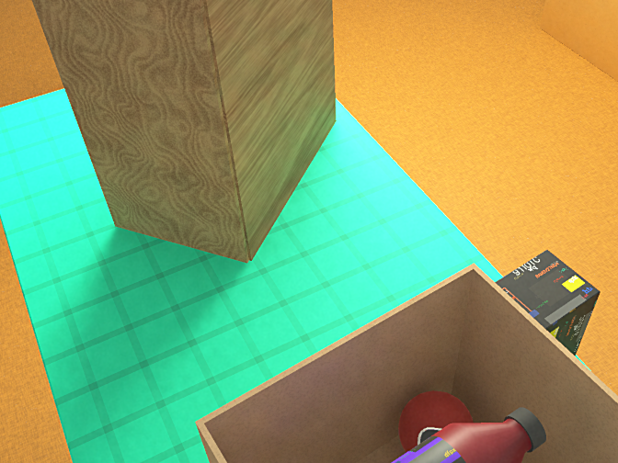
### Could you estimate how far the surface at (327,369) is from the camera, in inches? Use a full sentence.
Measured from the camera, the surface at (327,369) is 21.7 in away.

### Please determine whether the surface at (486,341) is closer to the camera than the surface at (525,77). Yes or no?
yes

### Range to the surface at (195,134), in inches? Use a full sentence.
Measured from the camera, the surface at (195,134) is 30.0 in away.

### Depth reading at the surface at (194,83), in inches? Use a full sentence.
Relative to the camera, the surface at (194,83) sits at a depth of 27.9 in.

### how far between the surface at (194,83) and the surface at (486,341)
In inches, please. Use a full sentence.
Measured in 3D, the distance from the surface at (194,83) to the surface at (486,341) is 14.9 in.

### distance camera the surface at (115,83)
In inches, please. Use a full sentence.
Along the camera's viewing axis, the surface at (115,83) is 29.7 in out.

